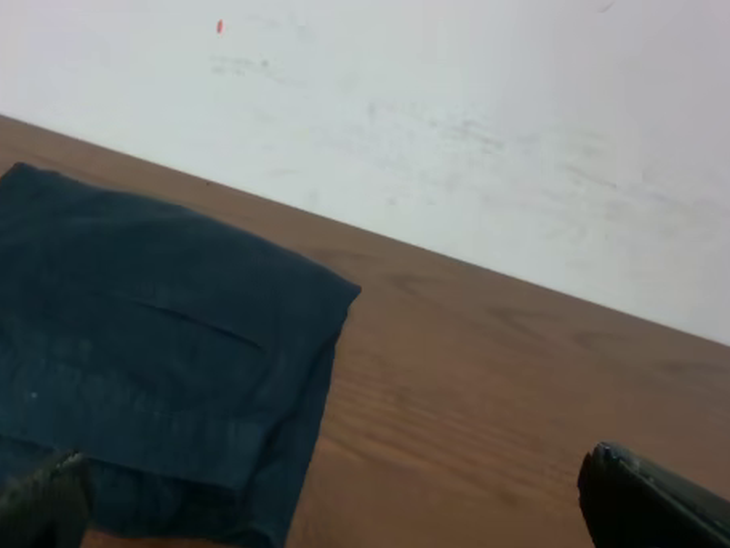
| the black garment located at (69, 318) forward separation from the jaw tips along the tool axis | 17 cm |
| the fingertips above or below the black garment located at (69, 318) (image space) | below |
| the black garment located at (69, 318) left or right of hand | left |
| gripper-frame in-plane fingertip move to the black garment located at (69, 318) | left 15 cm, then down 7 cm |
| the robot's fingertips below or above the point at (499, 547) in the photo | above |
